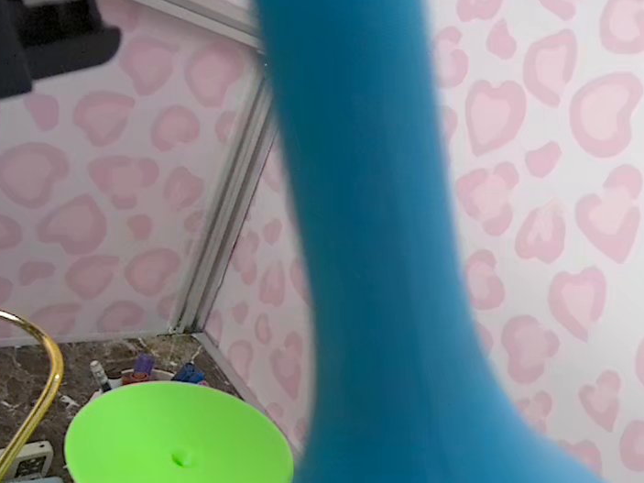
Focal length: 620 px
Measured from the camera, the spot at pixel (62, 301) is 33.8 inches away.
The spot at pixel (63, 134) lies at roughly 29.9 inches from the camera.
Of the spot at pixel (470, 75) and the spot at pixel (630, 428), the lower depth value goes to the spot at pixel (630, 428).
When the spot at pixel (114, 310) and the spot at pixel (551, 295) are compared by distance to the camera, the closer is the spot at pixel (551, 295).
